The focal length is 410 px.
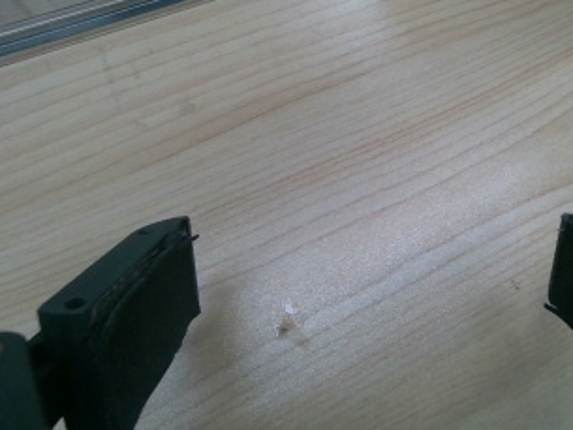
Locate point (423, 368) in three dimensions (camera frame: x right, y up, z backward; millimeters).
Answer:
(35, -39, -100)

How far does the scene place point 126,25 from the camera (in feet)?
0.524

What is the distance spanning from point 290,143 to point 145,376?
82 millimetres

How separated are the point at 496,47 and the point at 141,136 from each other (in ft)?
0.430

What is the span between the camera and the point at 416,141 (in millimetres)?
129

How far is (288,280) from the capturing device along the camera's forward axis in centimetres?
11.3

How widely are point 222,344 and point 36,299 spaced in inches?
2.08

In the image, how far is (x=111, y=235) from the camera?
4.86 inches

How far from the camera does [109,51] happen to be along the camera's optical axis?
15.4 cm

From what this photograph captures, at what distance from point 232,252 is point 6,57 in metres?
0.115

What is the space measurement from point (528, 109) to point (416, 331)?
8.7 cm

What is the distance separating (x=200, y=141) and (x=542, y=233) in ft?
0.358

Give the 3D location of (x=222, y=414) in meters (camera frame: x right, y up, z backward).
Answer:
(-0.015, -0.048, -0.100)

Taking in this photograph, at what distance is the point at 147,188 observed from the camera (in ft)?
0.424

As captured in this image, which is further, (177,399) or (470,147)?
(470,147)

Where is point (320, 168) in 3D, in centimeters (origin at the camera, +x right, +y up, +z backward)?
(1.1, 1.5, -12.8)

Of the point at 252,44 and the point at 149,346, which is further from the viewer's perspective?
the point at 252,44

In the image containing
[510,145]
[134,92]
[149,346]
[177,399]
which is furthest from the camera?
[134,92]

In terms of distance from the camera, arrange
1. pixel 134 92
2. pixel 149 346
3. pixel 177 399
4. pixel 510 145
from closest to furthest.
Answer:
pixel 149 346 < pixel 177 399 < pixel 510 145 < pixel 134 92

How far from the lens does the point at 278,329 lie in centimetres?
10.8

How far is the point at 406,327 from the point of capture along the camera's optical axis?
4.12 inches

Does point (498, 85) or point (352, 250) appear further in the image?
point (498, 85)

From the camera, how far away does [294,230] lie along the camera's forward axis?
11.9 cm
